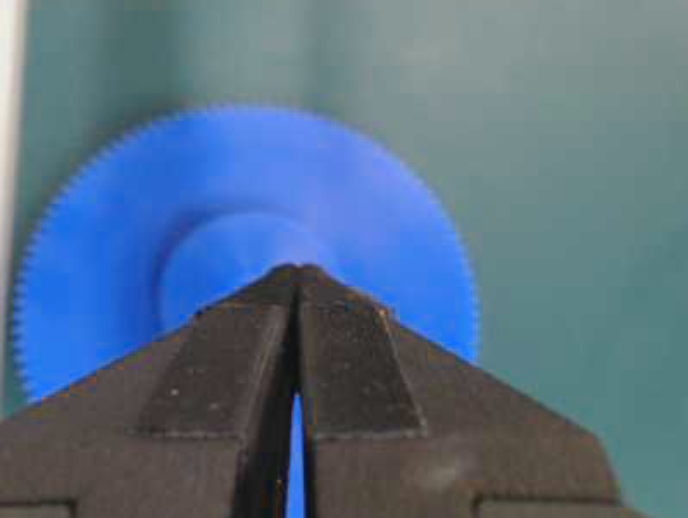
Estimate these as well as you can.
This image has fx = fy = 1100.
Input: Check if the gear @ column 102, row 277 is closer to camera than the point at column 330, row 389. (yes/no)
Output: no
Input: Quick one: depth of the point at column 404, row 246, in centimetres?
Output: It's about 37.4 centimetres away.
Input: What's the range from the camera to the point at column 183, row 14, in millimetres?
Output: 409 millimetres.
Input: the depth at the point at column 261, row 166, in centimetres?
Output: Roughly 37.7 centimetres from the viewpoint.
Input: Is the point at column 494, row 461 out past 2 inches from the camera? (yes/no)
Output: yes
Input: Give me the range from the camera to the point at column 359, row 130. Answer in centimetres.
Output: Around 39.7 centimetres.
